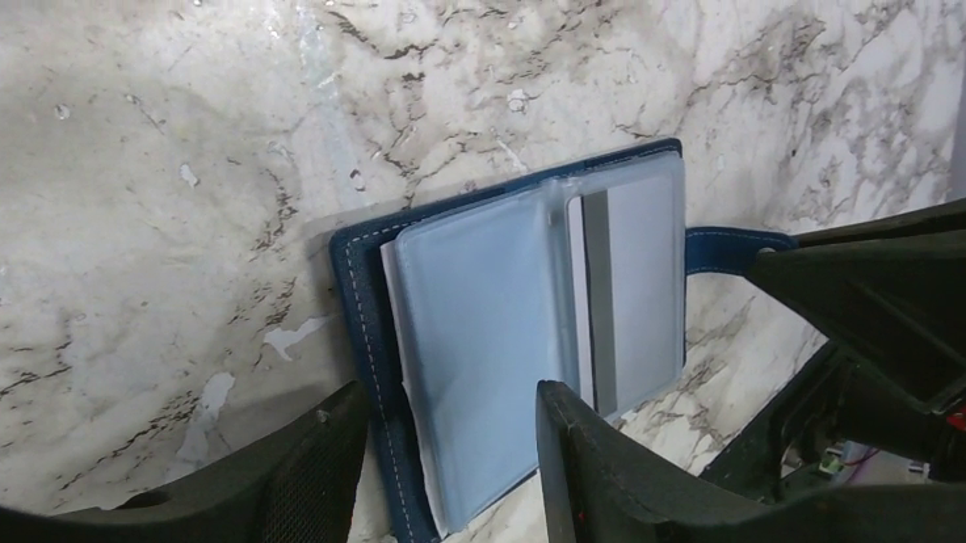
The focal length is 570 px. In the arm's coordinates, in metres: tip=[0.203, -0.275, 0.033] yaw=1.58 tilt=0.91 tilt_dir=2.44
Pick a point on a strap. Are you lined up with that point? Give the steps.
Strap: at (722, 248)
Where the gripper would land if lowered straight down: (423, 380)
Offset right in the picture ≈ 0.151 m
Offset up in the picture ≈ 0.028 m
Picture right, in the arm's axes = (cos(yaw), sin(yaw)) = (cos(1.58), sin(1.58)) = (-0.009, 1.000)
Picture up, in the arm's axes = (-sin(yaw), cos(yaw)) = (-1.000, -0.009)
Move = offset right × picture right + offset up × picture up = 0.151 × (-0.009, 1.000) + 0.028 × (-1.000, -0.009) = (-0.029, 0.151) m
Goal = tip + move = (0.203, -0.275) + (-0.029, 0.151) = (0.174, -0.124) m
Length of the move = √((-0.029)² + 0.151²) = 0.154 m
Lined up (within 0.02 m)? 0.154 ≥ 0.02, so no
